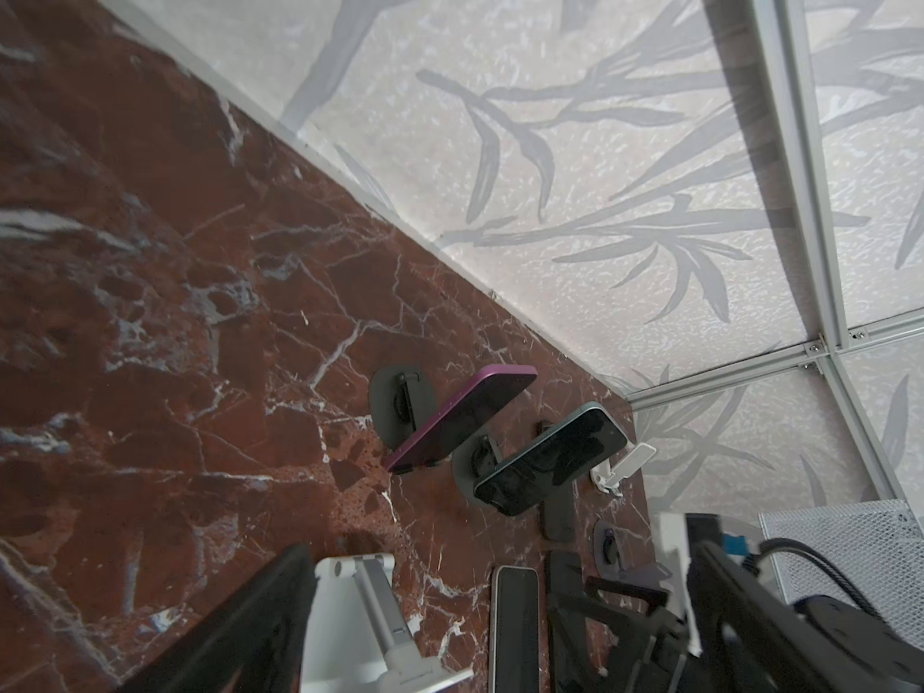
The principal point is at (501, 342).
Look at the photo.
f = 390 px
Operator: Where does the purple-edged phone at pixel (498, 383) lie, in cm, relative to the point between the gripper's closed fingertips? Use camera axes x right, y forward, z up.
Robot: (-0.2, 20.1, 2.4)
